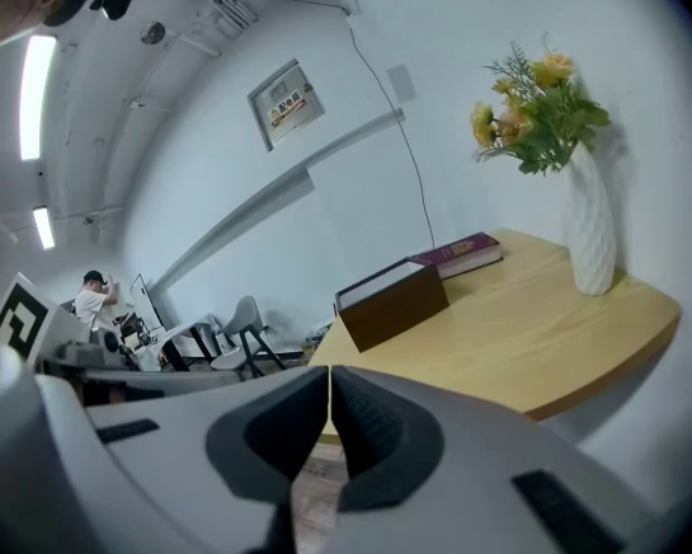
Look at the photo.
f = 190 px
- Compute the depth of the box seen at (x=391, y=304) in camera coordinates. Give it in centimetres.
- About 34.7 cm.
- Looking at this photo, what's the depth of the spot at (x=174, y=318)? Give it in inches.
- Its depth is about 98.7 in.
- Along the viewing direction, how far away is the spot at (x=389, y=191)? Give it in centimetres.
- 103.7 cm from the camera.
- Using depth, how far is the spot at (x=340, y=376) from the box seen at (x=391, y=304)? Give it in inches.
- About 10.2 in, straight-line.
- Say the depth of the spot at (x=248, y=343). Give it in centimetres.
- Approximately 133.1 cm.
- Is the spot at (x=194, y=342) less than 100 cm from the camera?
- no
